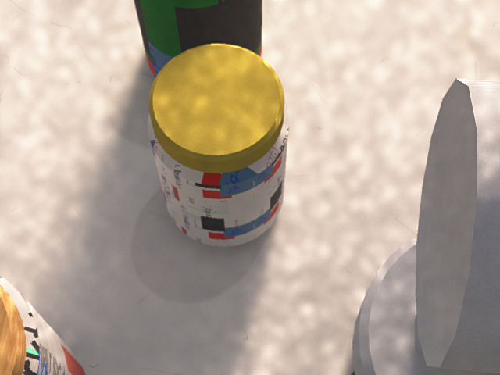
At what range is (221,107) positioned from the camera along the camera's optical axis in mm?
341

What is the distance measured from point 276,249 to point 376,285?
0.065 metres

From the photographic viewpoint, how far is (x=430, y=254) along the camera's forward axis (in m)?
0.265

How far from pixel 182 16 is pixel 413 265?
16.2 cm

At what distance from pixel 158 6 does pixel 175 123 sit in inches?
3.07

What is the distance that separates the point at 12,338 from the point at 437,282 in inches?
5.70

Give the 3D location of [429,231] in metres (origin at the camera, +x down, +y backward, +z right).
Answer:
(0.015, -0.271, 0.061)

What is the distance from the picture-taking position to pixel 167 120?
0.338m

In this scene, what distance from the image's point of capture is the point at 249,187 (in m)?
0.358

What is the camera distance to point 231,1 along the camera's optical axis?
38.4 cm

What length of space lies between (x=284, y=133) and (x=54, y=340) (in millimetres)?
132

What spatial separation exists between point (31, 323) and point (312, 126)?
0.692 ft

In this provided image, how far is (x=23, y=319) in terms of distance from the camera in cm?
29.7

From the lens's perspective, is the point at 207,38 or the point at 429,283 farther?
the point at 207,38

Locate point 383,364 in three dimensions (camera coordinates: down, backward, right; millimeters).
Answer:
(80, -361, 60)

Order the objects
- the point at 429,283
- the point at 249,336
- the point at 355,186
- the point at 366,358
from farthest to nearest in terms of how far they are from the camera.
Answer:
the point at 355,186 > the point at 249,336 > the point at 366,358 > the point at 429,283

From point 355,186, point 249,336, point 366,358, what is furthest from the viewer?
point 355,186

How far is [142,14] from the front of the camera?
406mm

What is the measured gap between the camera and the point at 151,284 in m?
0.414

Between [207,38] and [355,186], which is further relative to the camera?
[355,186]

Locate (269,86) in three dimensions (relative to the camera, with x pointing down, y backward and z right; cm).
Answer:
(-4.3, -34.5, 0.8)

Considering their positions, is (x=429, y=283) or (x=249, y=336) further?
(x=249, y=336)

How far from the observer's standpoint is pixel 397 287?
14.81 inches
